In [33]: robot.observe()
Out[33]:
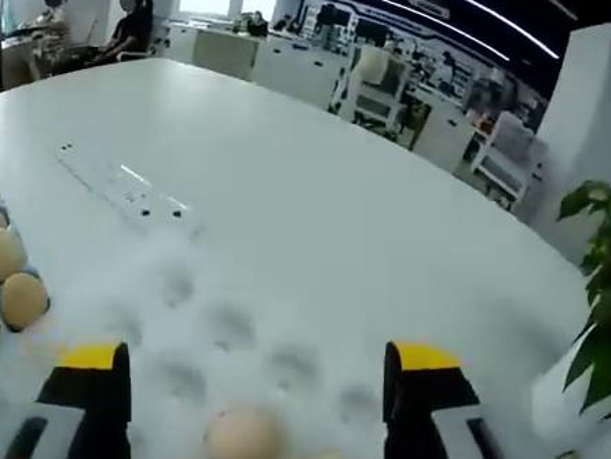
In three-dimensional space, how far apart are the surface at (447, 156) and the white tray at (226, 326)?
2380mm
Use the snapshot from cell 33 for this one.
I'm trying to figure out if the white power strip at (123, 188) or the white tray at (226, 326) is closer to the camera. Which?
The white tray
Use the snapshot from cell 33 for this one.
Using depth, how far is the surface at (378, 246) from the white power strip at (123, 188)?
310mm
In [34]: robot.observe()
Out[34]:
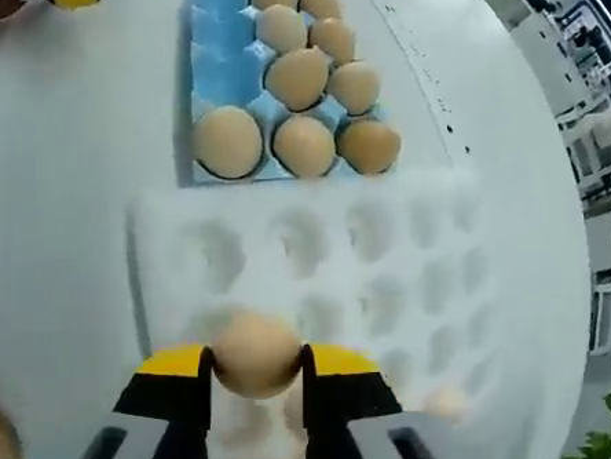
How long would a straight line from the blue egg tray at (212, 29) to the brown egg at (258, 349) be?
223mm
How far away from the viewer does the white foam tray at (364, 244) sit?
190mm
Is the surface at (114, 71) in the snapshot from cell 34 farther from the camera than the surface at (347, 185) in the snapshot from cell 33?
No
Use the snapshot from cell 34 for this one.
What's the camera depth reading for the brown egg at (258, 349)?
98mm
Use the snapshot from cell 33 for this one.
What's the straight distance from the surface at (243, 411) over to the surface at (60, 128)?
486mm
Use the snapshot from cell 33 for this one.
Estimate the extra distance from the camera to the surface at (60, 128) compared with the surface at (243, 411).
191mm
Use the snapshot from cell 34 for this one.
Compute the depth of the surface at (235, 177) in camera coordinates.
167mm
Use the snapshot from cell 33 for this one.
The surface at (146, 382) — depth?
130mm
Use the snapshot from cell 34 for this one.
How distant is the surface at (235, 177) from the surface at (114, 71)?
150mm
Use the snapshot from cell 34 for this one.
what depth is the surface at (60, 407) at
121mm
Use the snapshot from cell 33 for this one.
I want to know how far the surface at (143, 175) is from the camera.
307mm
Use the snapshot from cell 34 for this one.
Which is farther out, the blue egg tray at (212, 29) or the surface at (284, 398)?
The blue egg tray at (212, 29)
